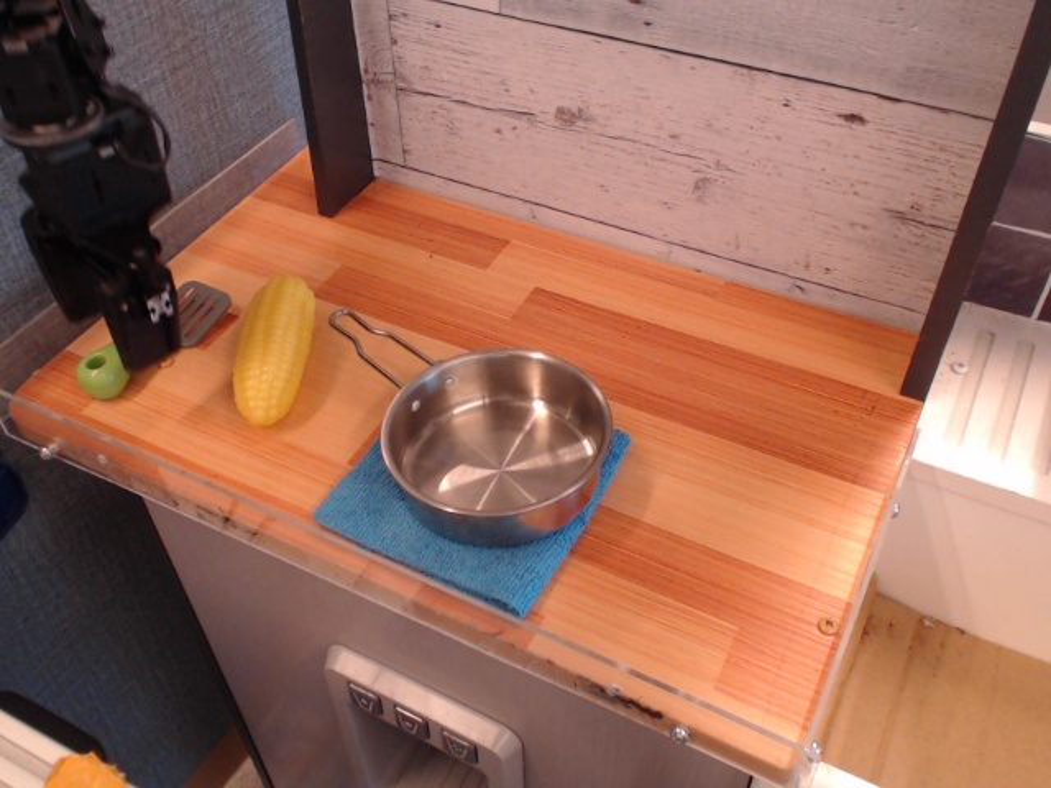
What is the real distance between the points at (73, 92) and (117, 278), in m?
0.074
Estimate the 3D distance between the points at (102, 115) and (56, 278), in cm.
9.6
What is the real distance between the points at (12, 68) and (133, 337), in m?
0.114
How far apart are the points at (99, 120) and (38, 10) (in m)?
0.046
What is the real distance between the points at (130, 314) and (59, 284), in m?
0.068
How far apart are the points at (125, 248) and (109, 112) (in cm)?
5.4
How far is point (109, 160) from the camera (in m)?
0.408
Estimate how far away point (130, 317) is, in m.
0.419
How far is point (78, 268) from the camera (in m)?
0.465
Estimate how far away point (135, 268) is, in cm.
41.3
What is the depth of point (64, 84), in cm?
37.9
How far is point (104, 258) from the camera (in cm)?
43.1
